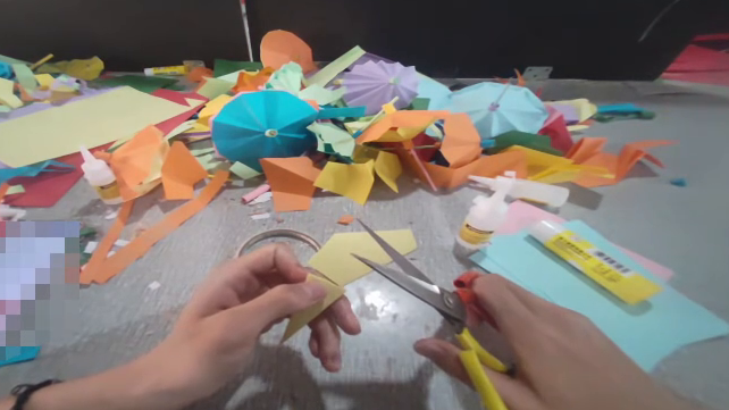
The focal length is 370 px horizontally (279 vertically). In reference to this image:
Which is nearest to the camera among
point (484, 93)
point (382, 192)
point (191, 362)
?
point (191, 362)

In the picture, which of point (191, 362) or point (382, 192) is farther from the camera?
point (382, 192)

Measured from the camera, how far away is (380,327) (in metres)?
0.323

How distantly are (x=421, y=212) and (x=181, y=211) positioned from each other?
27.7cm

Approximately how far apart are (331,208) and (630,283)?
0.897ft

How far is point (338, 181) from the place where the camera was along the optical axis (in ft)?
1.442

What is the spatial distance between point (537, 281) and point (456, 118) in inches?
9.85

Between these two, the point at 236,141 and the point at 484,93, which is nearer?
the point at 236,141

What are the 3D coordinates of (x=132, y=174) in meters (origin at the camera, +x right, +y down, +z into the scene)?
(-0.250, -0.043, 0.356)

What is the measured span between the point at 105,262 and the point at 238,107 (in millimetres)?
270

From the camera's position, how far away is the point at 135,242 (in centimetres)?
35.5

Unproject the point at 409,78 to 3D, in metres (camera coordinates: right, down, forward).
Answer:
(0.067, -0.264, 0.576)

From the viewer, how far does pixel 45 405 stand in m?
0.185

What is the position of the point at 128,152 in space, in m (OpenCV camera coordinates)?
(-0.257, -0.076, 0.357)

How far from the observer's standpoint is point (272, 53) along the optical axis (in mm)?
632

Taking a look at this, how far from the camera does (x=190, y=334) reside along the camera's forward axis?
196 mm

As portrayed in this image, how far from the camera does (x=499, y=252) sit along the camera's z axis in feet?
1.318

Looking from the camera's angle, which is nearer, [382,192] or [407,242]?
[407,242]

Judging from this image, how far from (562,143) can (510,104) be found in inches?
4.19

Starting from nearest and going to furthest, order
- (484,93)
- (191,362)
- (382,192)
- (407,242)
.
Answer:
(191,362)
(407,242)
(382,192)
(484,93)

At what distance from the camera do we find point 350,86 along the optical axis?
53.5 centimetres

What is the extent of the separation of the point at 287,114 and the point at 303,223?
178 mm

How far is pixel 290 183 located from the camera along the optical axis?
1.401ft
